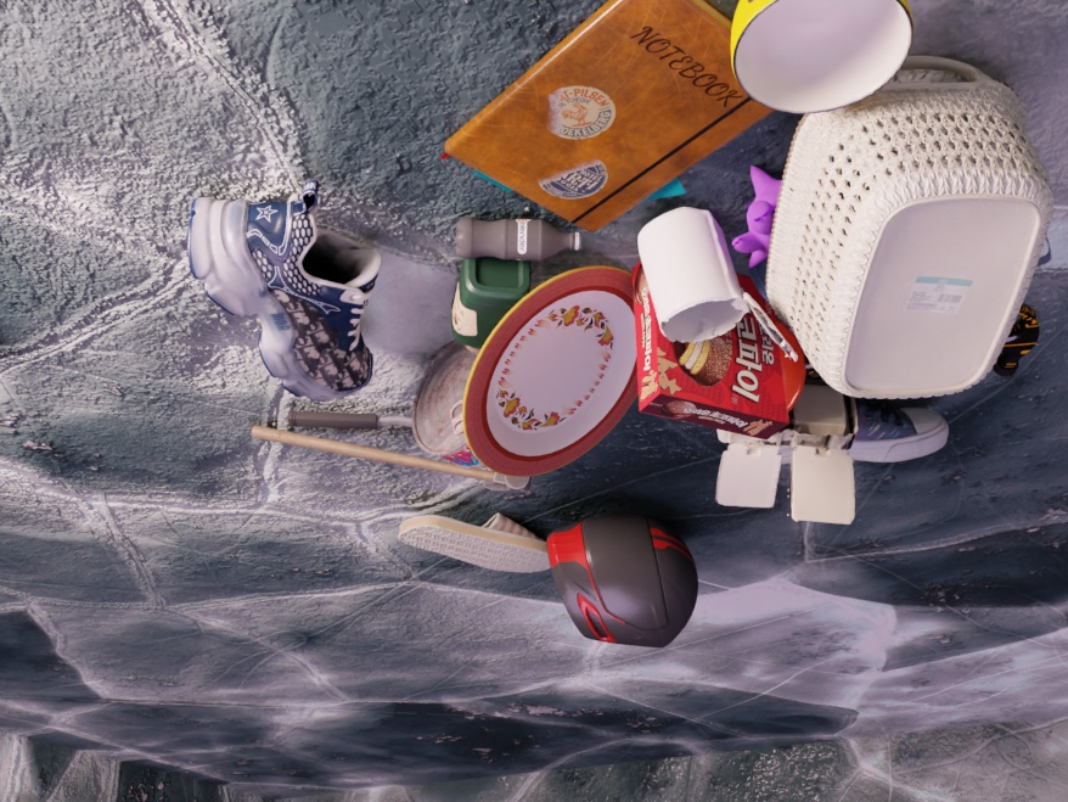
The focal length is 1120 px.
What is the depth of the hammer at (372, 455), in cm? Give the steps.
Edge pixels: (250, 432), (527, 487)
True span across the line of sight: about 32.9 cm
Apparent span = sqrt((527 - 250)^2 + (487 - 432)^2) = 282 px
Distance from the camera = focal length * true span / apparent span = 1120 * 32.9 / 282 = 130.7 cm
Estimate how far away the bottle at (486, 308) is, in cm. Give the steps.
Edge pixels: (478, 257), (478, 348)
True span across the line of sight: about 8.5 cm
Apparent span = 348 - 257 = 91 px
Distance from the camera = focal length * true span / apparent span = 1120 * 8.5 / 91 = 104.6 cm
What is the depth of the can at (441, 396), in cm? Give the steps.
Edge pixels: (452, 341), (453, 461)
True span across the line of sight: about 12.2 cm
Apparent span = sqrt((453 - 452)^2 + (461 - 341)^2) = 120 px
Distance from the camera = focal length * true span / apparent span = 1120 * 12.2 / 120 = 113.9 cm
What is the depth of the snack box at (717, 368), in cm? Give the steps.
Edge pixels: (636, 365), (806, 365)
True span across the line of sight: about 15.5 cm
Apparent span = 806 - 636 = 170 px
Distance from the camera = focal length * true span / apparent span = 1120 * 15.5 / 170 = 102.1 cm
